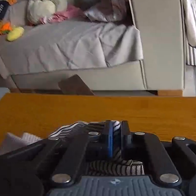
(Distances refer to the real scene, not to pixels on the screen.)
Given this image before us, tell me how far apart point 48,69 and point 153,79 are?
658 mm

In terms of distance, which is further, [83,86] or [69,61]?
[69,61]

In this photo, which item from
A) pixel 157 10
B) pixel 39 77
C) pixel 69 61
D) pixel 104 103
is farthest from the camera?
pixel 39 77

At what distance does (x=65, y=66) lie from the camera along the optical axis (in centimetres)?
107.4

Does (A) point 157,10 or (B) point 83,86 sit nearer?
(A) point 157,10

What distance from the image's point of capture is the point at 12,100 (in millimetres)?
411

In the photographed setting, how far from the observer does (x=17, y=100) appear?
405mm

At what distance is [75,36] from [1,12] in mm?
1331

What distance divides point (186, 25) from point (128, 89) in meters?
0.49

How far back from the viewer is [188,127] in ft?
0.74

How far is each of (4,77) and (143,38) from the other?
111.7 cm

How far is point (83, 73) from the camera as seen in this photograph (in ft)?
3.51

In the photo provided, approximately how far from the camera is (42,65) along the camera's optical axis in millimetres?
1141

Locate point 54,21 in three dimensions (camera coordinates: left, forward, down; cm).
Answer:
(33.9, 128.5, -57.7)

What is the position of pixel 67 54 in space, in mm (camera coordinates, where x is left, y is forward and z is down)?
(179, 1013, -243)

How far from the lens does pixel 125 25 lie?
0.84 metres

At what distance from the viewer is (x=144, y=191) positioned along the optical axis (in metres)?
0.05
